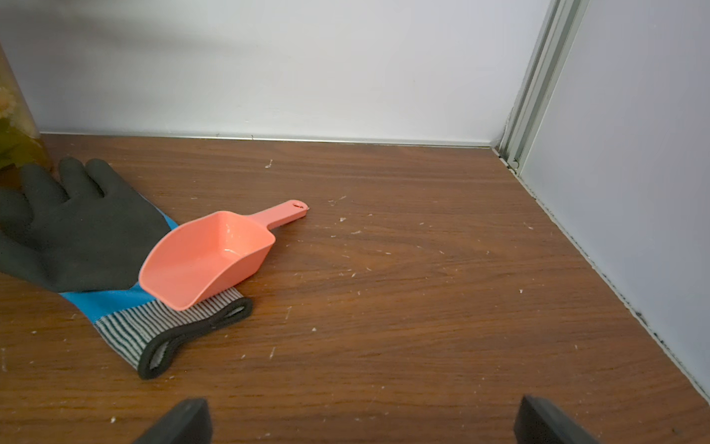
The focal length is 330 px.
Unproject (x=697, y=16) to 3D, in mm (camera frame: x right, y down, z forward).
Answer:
(288, -162, 290)

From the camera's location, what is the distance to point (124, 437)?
0.17 meters

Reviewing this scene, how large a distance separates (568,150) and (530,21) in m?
0.16

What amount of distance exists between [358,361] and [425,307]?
0.236 ft

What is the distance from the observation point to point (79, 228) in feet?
0.87

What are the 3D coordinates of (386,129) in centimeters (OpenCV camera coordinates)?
(4.6, -12.3, 48.4)

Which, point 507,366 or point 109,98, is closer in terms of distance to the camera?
point 507,366

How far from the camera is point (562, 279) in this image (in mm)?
298

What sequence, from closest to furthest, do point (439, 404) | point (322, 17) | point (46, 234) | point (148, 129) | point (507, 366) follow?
point (439, 404), point (507, 366), point (46, 234), point (322, 17), point (148, 129)

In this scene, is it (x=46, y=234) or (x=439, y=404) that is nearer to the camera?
(x=439, y=404)

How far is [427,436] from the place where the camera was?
186 millimetres

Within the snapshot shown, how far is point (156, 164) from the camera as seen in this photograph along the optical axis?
1.300 ft

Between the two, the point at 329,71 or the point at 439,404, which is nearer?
the point at 439,404

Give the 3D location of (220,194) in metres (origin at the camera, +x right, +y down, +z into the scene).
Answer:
(-0.144, -0.027, 0.356)

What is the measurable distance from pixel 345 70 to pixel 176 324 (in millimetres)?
343

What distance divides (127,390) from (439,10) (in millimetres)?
452

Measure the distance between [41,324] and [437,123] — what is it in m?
0.47

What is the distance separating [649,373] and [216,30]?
0.50 m

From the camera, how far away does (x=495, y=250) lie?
324mm

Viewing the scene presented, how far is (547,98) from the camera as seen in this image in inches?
18.36

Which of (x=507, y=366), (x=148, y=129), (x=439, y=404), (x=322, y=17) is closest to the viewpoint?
(x=439, y=404)

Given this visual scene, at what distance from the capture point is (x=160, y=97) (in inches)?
16.96

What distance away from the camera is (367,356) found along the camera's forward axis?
0.22 metres
